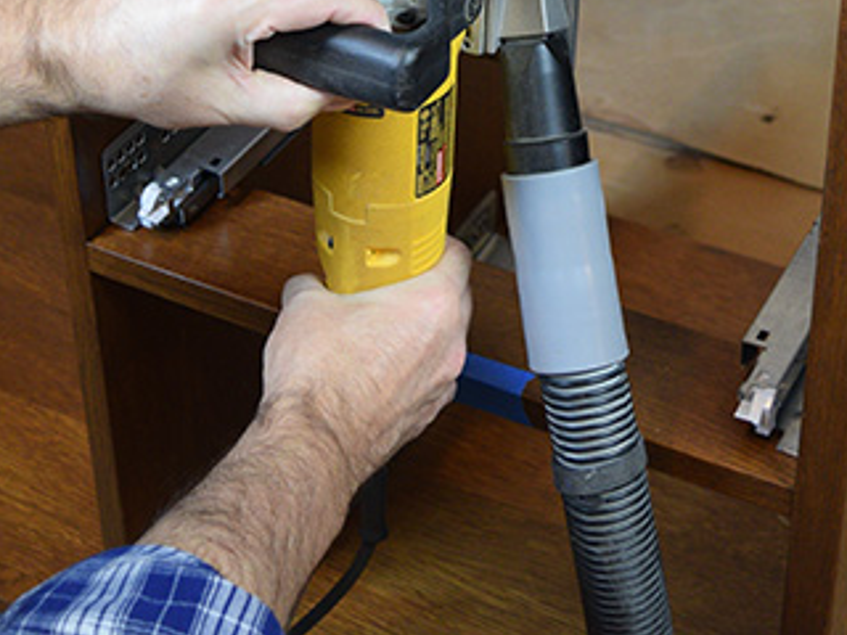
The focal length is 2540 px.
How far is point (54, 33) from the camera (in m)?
1.351
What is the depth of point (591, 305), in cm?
137.2
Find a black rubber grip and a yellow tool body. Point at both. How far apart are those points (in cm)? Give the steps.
Black rubber grip: at (377, 51), depth: about 121.6 cm
Yellow tool body: at (385, 189), depth: about 134.7 cm
Gap across the image: about 7.2 cm
Depth gap = 134.7 - 121.6 = 13.1 cm
Distance = sqrt(gap across the image^2 + depth gap^2) = sqrt(7.2^2 + 13.1^2) = 14.9 cm
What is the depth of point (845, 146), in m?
1.256
